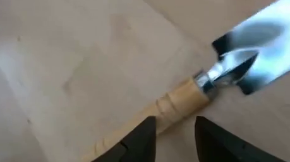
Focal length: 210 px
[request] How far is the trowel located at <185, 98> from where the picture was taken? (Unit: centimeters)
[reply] Approximately 9.8 centimeters.
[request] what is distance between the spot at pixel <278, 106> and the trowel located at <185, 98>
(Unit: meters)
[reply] Approximately 0.043 meters.
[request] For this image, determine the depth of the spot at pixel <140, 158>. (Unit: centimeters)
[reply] Approximately 6.2 centimeters.
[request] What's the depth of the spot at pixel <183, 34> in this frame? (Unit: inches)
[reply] Approximately 4.7 inches.
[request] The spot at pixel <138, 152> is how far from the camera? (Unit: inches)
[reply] Approximately 2.6 inches.
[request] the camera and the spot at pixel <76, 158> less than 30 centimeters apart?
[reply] Yes.
